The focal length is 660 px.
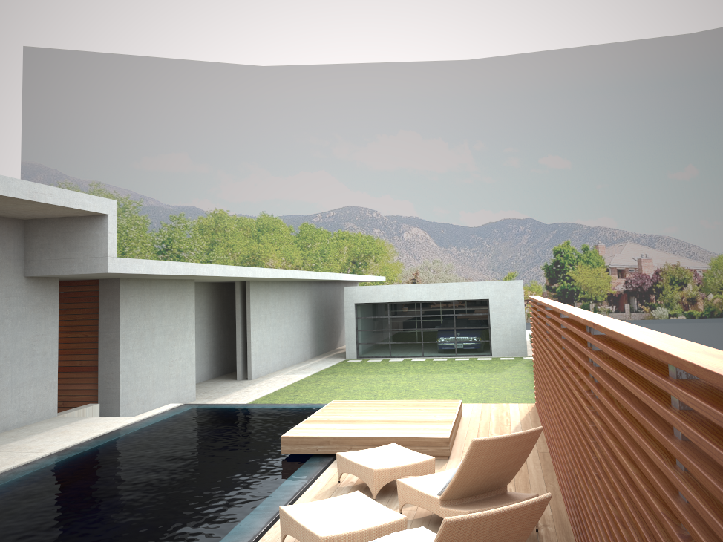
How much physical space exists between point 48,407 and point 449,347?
638 inches

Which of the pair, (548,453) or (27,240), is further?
(27,240)

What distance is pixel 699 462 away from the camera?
1690mm

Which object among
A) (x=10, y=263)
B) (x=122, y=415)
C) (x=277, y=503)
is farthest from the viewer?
(x=122, y=415)

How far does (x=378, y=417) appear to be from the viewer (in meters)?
8.93

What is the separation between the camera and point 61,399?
13745 mm

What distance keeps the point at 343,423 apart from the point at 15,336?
5567mm

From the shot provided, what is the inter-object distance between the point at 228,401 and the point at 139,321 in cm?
333

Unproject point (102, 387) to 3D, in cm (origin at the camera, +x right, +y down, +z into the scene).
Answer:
(-514, 231, 1328)

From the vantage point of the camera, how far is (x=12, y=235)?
34.0 feet

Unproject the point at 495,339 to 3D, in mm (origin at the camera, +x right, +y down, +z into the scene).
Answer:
(4941, 2518, 24441)

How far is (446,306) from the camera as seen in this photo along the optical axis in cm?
2499

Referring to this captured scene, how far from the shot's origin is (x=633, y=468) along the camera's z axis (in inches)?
102

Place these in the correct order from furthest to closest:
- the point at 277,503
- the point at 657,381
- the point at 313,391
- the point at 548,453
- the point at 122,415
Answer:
the point at 313,391 > the point at 122,415 > the point at 548,453 > the point at 277,503 > the point at 657,381

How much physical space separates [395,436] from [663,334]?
5633 millimetres

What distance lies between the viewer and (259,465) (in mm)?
7673

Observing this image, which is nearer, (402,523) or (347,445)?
(402,523)

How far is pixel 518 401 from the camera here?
1471cm

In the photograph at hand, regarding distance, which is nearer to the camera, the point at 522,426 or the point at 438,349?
the point at 522,426

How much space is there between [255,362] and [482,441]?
52.8ft

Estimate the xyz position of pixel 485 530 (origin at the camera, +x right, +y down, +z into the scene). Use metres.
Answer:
(0.63, 1.32, 3.46)

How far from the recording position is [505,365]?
21.7m

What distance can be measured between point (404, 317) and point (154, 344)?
12.4 meters
